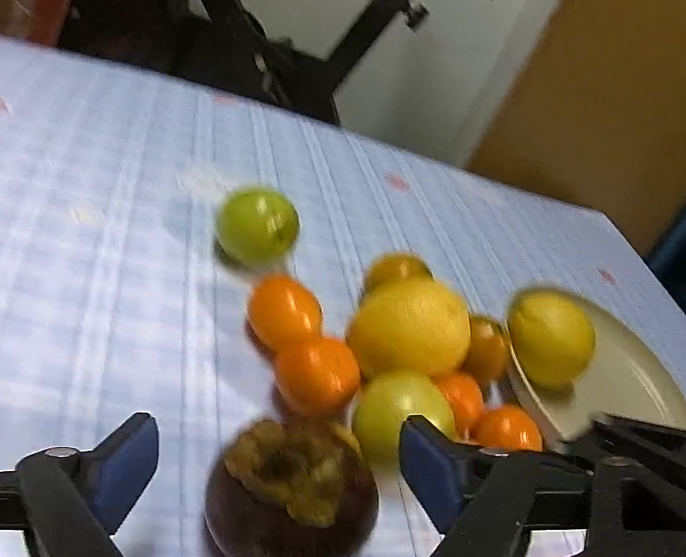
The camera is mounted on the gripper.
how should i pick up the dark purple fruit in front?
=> grip it gently around its sides, keeping clear of the leafy cap on top.
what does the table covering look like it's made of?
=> fabric or soft plastic
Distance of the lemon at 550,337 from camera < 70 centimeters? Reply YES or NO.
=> YES
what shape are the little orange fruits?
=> round, like small balls
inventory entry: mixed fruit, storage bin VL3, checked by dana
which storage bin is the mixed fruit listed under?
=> the mixed fruit is listed under storage bin VL3.
